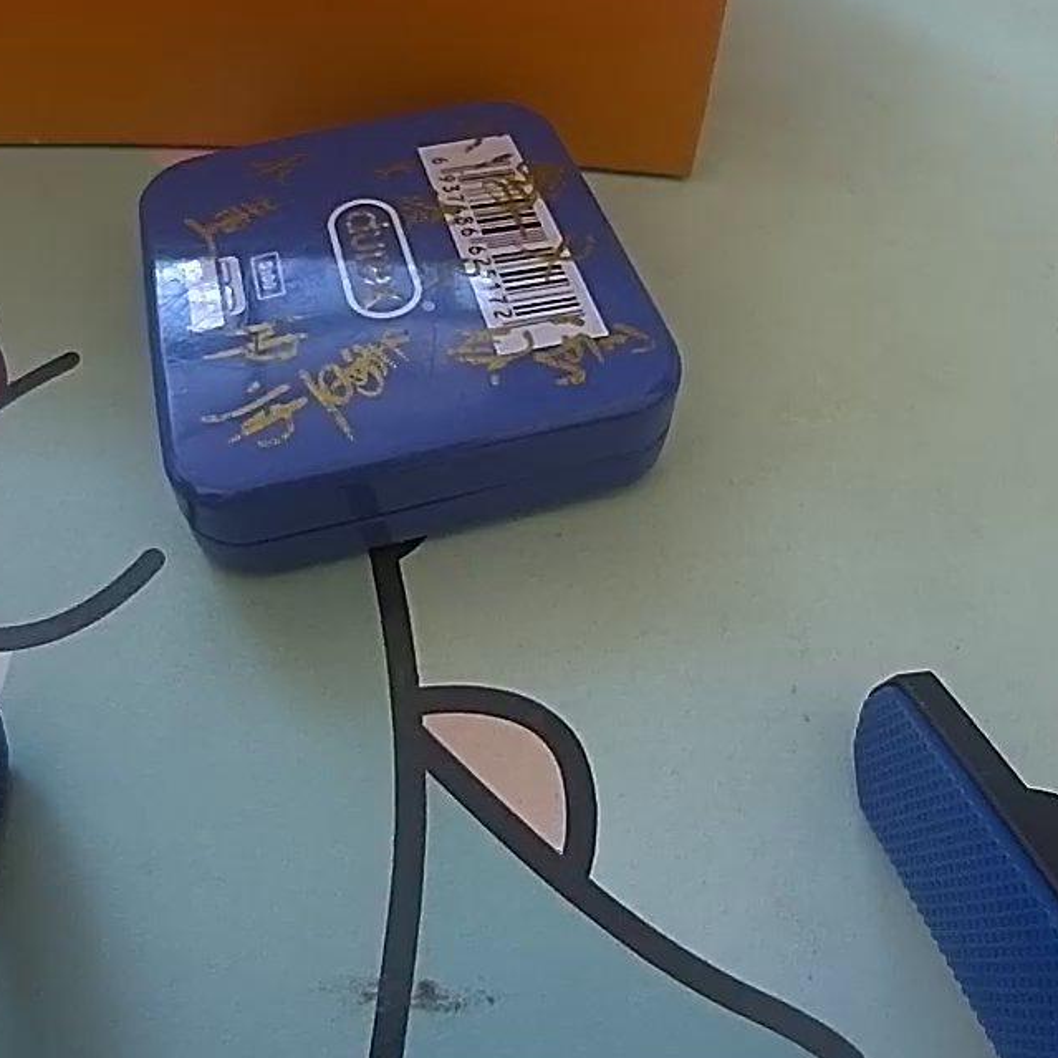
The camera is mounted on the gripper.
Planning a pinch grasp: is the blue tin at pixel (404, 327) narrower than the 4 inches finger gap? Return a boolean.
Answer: true
